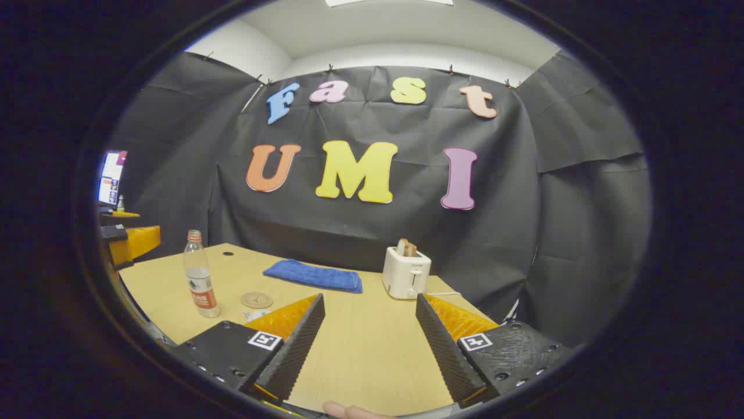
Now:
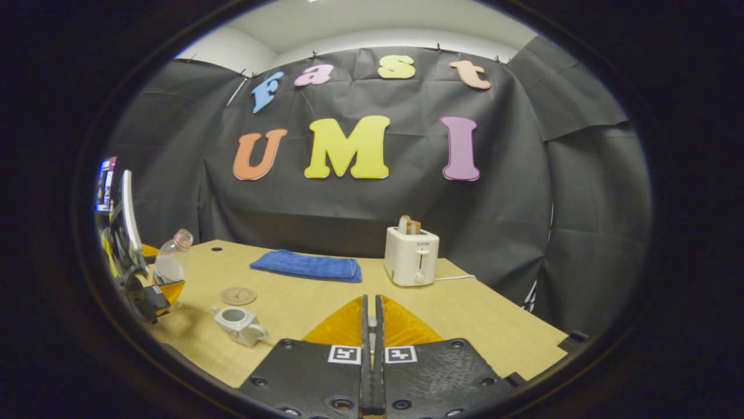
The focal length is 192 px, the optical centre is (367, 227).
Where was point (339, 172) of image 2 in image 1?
[348, 194]
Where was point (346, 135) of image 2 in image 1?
[356, 159]
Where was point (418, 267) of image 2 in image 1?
[411, 284]
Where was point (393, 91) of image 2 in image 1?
[403, 116]
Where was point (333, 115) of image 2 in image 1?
[345, 137]
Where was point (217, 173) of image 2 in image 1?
[230, 179]
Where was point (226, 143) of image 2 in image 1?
[240, 151]
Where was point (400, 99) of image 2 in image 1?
[409, 126]
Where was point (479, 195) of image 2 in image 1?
[472, 222]
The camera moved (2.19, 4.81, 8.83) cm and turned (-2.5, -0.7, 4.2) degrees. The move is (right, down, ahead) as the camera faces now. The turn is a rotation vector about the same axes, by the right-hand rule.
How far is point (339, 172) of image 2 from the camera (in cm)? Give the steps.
In image 1: (348, 194)
Lens distortion: too large to triangulate
Depth ≈ 69.4 cm
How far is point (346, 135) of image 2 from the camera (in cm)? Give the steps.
In image 1: (356, 159)
Lens distortion: too large to triangulate
Depth ≈ 67.3 cm
